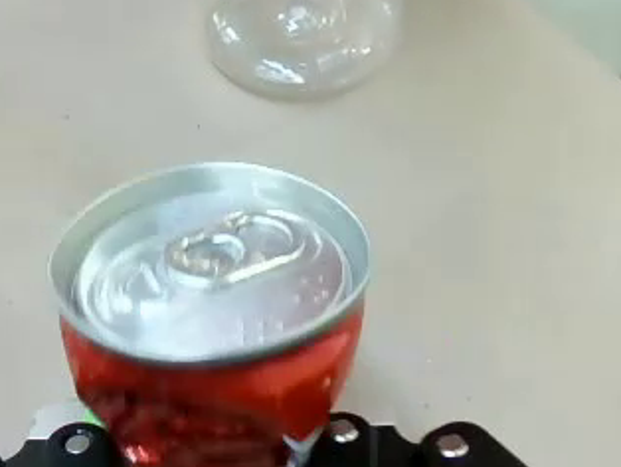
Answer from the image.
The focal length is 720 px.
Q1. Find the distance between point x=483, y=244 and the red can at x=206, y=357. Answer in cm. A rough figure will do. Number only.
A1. 16

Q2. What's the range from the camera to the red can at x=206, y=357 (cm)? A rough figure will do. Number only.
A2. 11

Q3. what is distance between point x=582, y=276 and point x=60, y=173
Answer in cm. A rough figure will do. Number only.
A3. 19

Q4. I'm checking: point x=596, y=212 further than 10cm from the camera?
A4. Yep

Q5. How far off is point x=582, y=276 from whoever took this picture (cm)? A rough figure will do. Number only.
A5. 24

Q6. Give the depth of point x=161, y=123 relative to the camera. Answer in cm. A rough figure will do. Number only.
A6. 26

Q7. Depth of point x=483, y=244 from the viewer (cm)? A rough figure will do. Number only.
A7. 24

